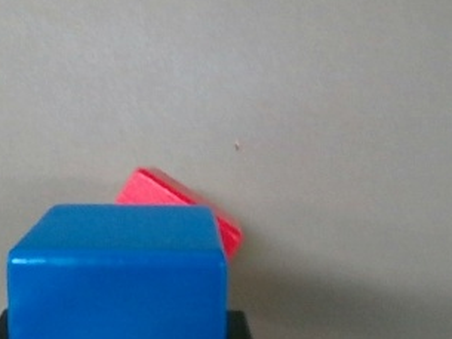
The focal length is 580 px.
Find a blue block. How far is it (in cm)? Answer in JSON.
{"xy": [117, 287], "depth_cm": 12.6}
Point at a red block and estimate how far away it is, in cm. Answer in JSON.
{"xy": [150, 187], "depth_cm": 26.4}
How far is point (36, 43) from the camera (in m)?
0.33
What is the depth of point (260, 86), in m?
0.32
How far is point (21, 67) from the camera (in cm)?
33.5
